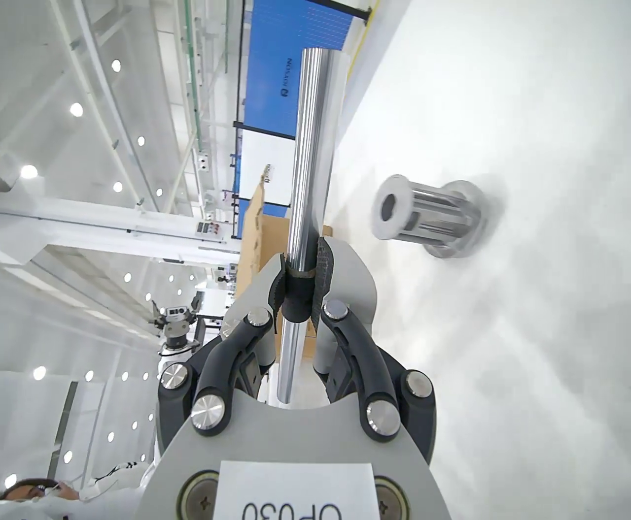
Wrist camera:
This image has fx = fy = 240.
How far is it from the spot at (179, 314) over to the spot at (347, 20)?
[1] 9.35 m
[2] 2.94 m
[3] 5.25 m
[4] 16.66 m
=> 2
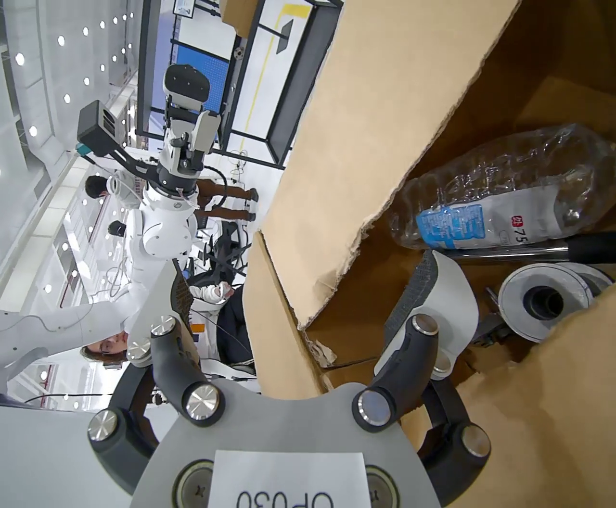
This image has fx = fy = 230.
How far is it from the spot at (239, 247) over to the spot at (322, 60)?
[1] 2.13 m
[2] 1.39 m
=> 1
